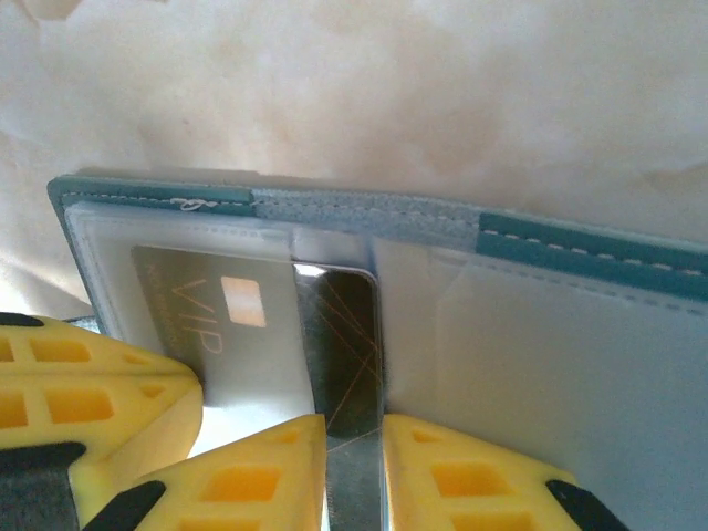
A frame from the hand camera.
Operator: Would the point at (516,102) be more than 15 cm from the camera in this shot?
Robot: no
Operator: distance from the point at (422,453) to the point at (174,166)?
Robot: about 7.4 cm
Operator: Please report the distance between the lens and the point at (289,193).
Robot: about 8.2 cm
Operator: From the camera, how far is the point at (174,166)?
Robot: about 9.0 cm
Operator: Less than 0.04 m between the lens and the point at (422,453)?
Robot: no
